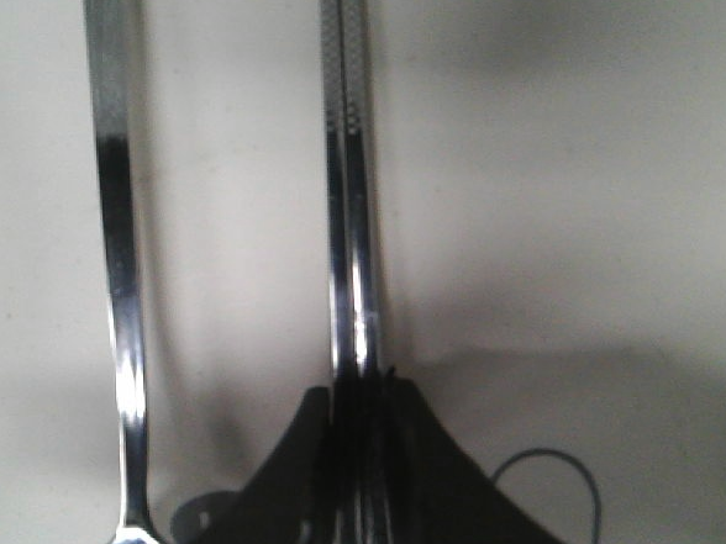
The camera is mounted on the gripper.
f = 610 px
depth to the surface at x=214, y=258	12.5 centimeters
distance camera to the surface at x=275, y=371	12.6 centimeters
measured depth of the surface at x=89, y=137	12.3 centimeters
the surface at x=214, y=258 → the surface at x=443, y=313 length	4.9 centimeters
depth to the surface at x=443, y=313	12.5 centimeters
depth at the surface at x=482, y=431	12.7 centimeters
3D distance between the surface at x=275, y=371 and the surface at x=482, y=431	4.4 centimeters
